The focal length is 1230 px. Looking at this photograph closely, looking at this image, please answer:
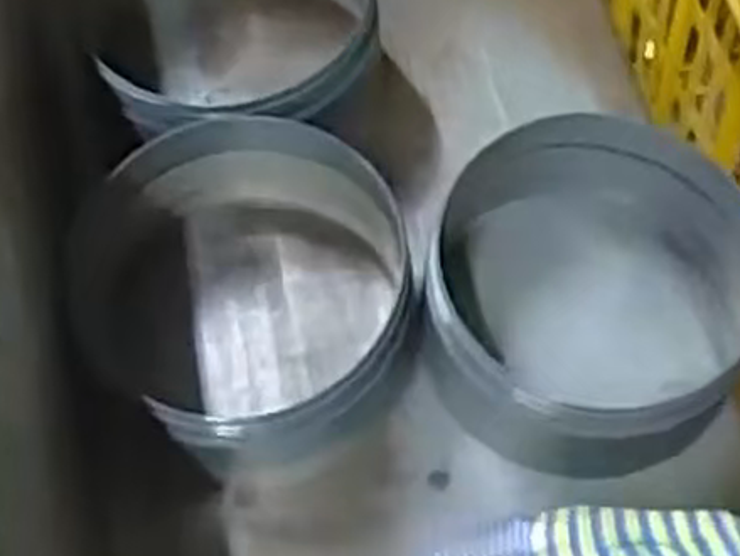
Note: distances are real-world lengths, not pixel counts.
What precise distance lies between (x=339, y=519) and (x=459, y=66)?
0.25 metres

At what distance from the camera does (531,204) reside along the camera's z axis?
0.53 meters

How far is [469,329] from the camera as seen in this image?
1.717ft

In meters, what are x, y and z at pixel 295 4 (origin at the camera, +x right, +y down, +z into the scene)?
(-0.038, -0.139, 0.623)

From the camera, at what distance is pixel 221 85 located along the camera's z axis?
1.968 ft

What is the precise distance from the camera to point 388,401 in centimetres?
51.2

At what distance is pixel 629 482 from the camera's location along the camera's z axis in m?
0.51

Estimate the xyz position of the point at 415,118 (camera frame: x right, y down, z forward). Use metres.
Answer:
(0.022, -0.078, 0.602)

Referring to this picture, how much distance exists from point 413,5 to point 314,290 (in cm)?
18.1

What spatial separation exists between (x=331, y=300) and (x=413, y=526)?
109mm

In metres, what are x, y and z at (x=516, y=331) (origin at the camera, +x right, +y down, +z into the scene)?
(0.063, 0.023, 0.525)

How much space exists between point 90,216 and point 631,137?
22.9cm

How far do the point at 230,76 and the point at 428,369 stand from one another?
7.75 inches

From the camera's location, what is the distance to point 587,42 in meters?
0.66

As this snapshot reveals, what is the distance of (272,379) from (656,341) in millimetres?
165

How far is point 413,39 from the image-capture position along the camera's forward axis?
62.3 centimetres

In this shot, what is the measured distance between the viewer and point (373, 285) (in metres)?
0.55

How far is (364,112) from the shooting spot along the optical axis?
60.1 centimetres
